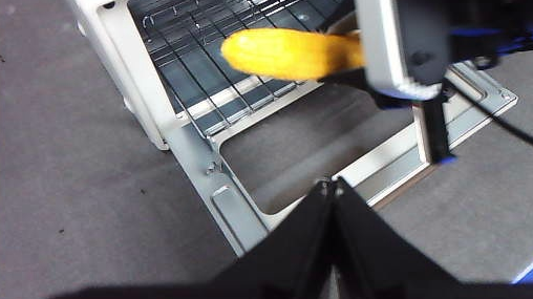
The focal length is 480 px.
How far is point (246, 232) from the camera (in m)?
0.385
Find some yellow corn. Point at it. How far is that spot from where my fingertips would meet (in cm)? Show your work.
Where the fingertips would meet: pixel (335, 210), depth ≈ 12.3 cm
Yellow corn: pixel (285, 54), depth ≈ 26.9 cm
Ahead = object depth − fingertip depth = 26.9 − 12.3 = 14.6 cm
Right of the fingertips ≈ -2.7 cm
Down from the fingertips ≈ -5.3 cm
Distance = √(ahead² + right² + down²) = √(14.6² + (-2.7)² + (-5.3)²) = 15.8 cm
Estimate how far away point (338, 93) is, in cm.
51.0
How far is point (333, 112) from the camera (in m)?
0.495
